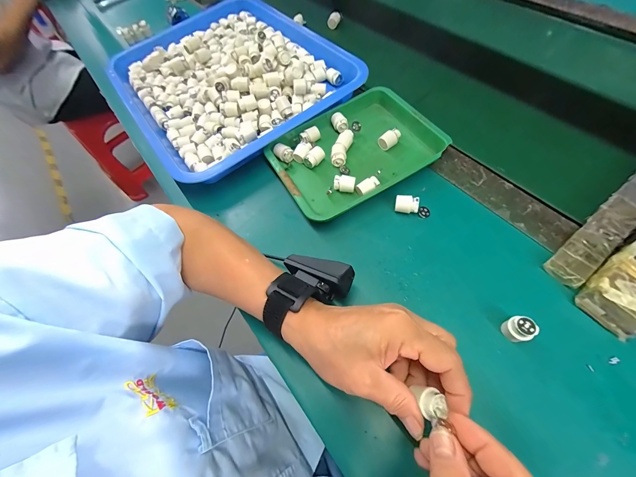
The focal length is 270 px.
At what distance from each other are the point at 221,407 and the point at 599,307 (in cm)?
36.1

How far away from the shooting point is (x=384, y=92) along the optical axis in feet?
1.385

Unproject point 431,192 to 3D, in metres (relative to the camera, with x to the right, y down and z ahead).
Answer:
(0.147, -0.059, 0.352)

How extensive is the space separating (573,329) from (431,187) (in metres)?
0.205

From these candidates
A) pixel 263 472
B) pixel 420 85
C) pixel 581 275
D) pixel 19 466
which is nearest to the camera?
pixel 19 466

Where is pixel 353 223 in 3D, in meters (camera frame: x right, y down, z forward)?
(0.045, -0.019, 0.344)

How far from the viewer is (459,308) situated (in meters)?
0.284

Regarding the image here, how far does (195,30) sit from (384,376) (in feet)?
2.439

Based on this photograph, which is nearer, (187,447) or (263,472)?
(187,447)

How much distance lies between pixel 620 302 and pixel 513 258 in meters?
0.086

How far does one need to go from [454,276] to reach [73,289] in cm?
33.5

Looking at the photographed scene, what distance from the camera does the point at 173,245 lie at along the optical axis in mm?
252

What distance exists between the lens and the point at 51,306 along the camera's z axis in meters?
0.171

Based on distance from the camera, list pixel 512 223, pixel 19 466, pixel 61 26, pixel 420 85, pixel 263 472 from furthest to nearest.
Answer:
pixel 61 26, pixel 420 85, pixel 512 223, pixel 263 472, pixel 19 466

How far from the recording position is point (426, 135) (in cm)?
37.9

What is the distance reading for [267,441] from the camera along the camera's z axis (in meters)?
0.281

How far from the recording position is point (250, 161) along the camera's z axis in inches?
16.25

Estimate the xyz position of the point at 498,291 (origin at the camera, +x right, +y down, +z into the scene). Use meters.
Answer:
(0.191, 0.056, 0.287)

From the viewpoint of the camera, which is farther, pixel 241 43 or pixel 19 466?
pixel 241 43

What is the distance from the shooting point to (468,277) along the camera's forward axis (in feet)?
0.978

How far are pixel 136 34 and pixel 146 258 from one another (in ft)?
2.380

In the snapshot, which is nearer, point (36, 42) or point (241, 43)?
point (241, 43)

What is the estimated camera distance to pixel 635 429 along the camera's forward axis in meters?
0.222
